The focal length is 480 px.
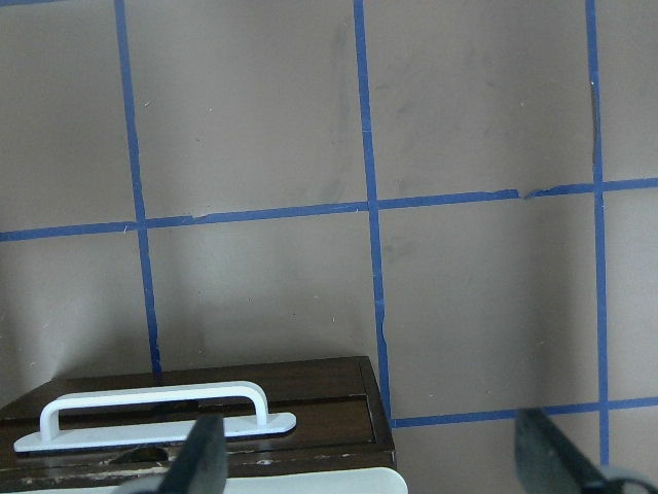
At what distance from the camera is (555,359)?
51.6 cm

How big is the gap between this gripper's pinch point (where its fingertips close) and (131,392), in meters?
0.260

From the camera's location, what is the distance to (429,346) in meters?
0.514

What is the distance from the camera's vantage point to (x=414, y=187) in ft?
1.642

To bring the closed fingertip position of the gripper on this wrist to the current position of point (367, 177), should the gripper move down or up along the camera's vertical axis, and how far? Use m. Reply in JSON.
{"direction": "up", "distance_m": 0.130}

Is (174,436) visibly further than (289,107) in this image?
No

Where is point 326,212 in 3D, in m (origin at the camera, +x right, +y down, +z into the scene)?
(-0.009, -0.033, 0.502)

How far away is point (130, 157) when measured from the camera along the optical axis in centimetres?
49.7

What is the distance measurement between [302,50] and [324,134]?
87mm

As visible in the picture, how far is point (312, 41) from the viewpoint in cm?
48.8

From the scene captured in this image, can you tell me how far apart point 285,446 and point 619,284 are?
15.67 inches

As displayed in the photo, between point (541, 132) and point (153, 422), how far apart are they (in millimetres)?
462

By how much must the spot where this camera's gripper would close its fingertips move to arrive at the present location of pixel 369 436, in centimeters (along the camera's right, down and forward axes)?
(1.3, 7.5, 17.2)

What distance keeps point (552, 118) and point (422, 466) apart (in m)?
0.400

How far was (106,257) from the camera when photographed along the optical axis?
50.5 centimetres

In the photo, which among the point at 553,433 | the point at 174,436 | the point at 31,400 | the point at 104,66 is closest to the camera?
the point at 553,433

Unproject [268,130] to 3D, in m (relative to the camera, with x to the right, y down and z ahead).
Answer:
(-0.069, -0.118, 0.495)

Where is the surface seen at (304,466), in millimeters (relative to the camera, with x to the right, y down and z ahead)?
(-19, 143, 305)

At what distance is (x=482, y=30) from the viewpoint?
48.8cm

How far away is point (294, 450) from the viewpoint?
0.320 metres

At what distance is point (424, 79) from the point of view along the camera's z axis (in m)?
0.492

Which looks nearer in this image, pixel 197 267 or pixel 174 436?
pixel 174 436

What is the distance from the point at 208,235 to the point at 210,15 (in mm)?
225

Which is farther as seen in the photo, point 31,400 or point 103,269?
point 103,269

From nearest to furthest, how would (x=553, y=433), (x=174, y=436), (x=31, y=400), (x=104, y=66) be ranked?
1. (x=553, y=433)
2. (x=174, y=436)
3. (x=31, y=400)
4. (x=104, y=66)

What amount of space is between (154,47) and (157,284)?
0.246 metres

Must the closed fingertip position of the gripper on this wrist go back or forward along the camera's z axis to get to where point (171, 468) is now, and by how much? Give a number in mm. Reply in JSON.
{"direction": "back", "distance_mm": 46}
